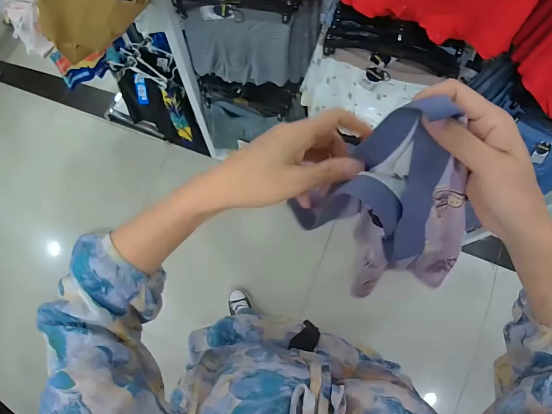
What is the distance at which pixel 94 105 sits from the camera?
5.779 feet

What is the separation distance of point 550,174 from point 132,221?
967 mm

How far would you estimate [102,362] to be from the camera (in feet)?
0.85

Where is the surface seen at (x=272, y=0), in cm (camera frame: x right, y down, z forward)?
(-1.6, -42.8, 64.9)

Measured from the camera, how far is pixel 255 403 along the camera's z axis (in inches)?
9.27

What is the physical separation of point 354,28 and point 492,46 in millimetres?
289

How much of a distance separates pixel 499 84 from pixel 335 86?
0.40 m

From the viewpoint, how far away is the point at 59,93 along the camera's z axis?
5.938 feet

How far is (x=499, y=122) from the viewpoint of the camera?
0.19 m

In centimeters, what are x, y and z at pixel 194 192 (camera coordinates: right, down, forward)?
(-6.4, -1.1, 27.1)

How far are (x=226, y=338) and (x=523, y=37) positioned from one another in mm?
749

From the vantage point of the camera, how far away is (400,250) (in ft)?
0.89

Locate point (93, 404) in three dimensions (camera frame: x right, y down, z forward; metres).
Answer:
(-0.142, 0.149, 0.213)

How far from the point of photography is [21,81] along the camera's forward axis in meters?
1.98

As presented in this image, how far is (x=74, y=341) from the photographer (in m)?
0.26

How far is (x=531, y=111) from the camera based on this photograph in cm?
62.1
